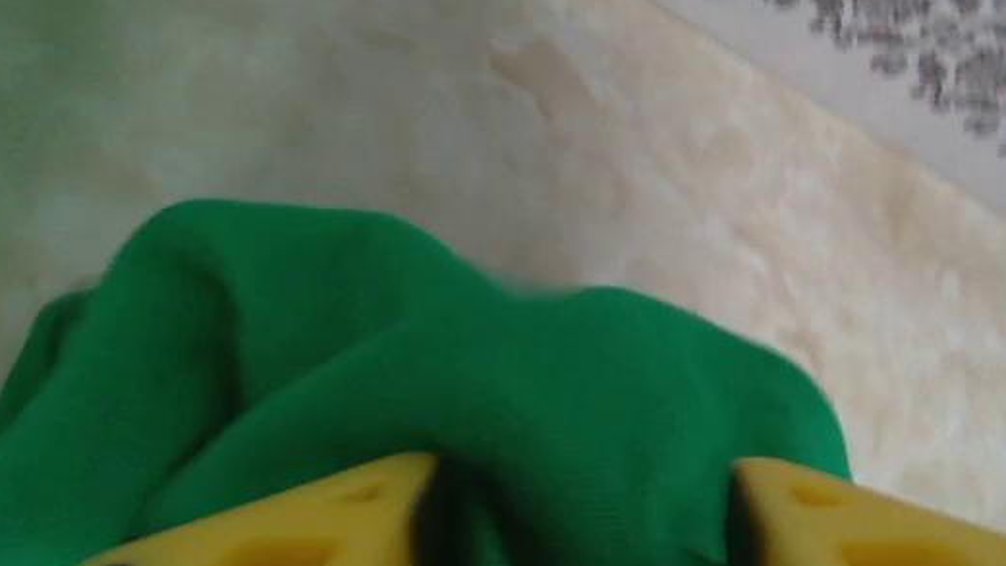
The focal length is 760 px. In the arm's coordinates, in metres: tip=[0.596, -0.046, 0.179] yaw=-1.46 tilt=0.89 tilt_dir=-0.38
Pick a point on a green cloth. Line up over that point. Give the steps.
Green cloth: at (257, 348)
Where the gripper would land: (588, 492)
Error right in the image ≈ -0.034 m
Error up in the image ≈ 0.021 m
Image right, in the arm's axes = (cos(yaw), sin(yaw)) = (cos(-1.46), sin(-1.46)) = (0.111, -0.994)
Image up, in the arm's axes = (-sin(yaw), cos(yaw)) = (0.994, 0.111)
Move = error right * image right + error up * image up = -0.034 * (0.111, -0.994) + 0.021 * (0.994, 0.111) = (0.017, 0.036) m
New position = tip + move = (0.596, -0.046) + (0.017, 0.036) = (0.613, -0.010) m
Length of the move = sqrt(0.017^2 + 0.036^2) = 0.040 m
Lined up before moving (within 0.02 m)? 0.040 >= 0.02, so no
